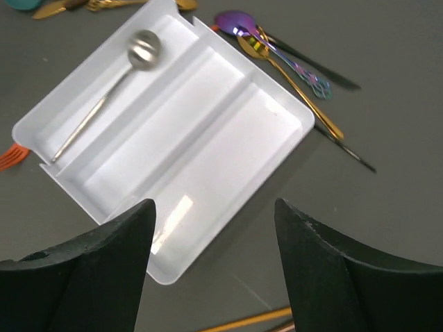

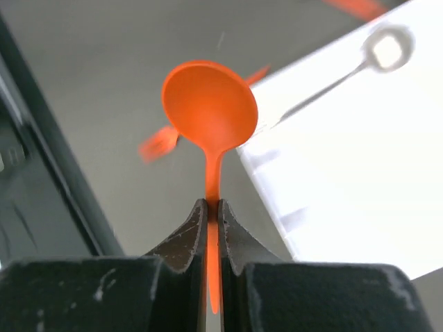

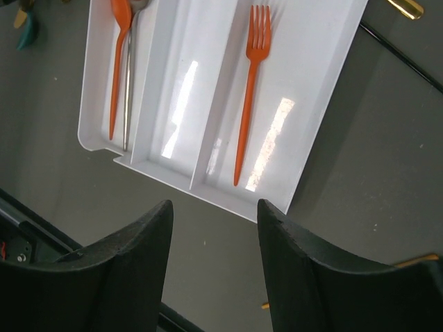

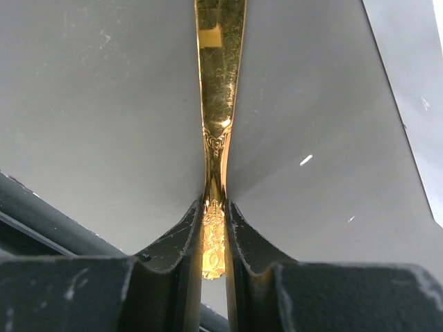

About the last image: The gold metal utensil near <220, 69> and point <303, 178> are 0.078 meters apart.
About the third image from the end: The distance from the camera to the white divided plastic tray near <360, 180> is 0.328 meters.
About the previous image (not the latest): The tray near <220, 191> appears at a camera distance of 0.314 meters.
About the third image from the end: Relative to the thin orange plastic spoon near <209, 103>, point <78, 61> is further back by 0.226 meters.
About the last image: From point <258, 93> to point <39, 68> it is 0.090 meters.
